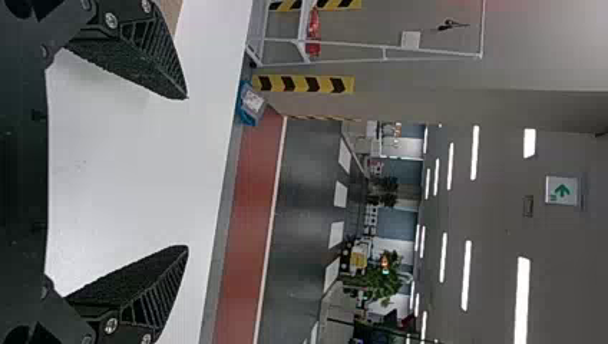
Find the depth of the spot at (489,123). Answer in feet. Format: JSON

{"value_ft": 8.5}

Roughly how far is the spot at (571,273) from the spot at (432,121) in the actual scene (feet)? Format: JSON

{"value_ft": 5.7}

What is the depth value of the spot at (191,132) (feet)? Format: JSON

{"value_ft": 1.6}

The spot at (410,220): less than 23 ft from camera? Format: JSON

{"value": false}

How far are the spot at (481,326) and the spot at (374,169) from each other (feet)? Format: JSON

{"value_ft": 25.6}

So how much further back is the spot at (374,169) than the spot at (481,326), then (feet)? Format: JSON

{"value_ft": 24.4}

In the actual world, the spot at (191,132) is how far from the spot at (410,220) (feet)? Format: JSON

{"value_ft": 38.2}

